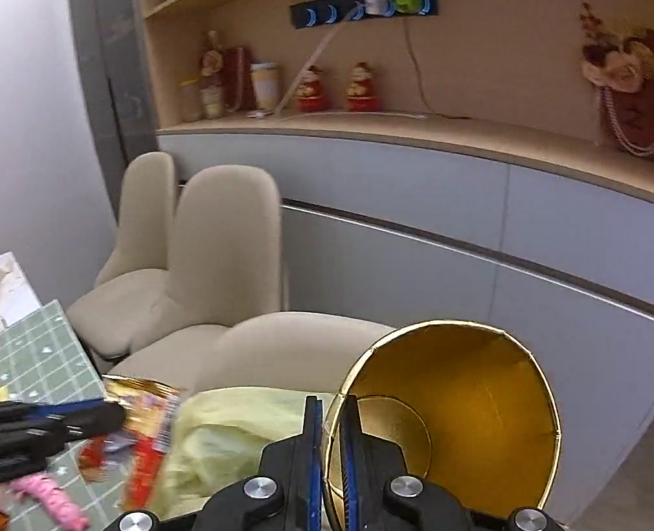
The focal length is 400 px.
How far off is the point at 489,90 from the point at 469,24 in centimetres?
17.4

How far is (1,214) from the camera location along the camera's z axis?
1.601 m

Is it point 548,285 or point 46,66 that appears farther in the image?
point 46,66

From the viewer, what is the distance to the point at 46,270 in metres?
1.886

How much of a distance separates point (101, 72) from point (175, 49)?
54.3cm

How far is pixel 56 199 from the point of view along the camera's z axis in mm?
1843

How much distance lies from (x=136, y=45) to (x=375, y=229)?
120.3 cm

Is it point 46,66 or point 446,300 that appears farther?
point 46,66

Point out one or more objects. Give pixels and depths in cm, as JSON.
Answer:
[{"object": "round paper cup", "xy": [463, 393], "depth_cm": 15.5}]

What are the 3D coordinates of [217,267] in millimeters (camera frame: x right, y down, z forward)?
(-294, 3, 1049)

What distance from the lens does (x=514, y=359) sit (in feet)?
0.455

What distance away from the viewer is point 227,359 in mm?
417

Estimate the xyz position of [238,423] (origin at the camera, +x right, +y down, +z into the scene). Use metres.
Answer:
(-0.079, 0.138, 0.328)

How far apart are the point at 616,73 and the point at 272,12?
3.400ft

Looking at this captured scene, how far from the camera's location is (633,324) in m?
0.561

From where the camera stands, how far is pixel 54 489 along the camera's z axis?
1.037ft

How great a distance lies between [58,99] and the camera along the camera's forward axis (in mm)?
1676

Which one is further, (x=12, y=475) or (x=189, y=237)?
(x=189, y=237)
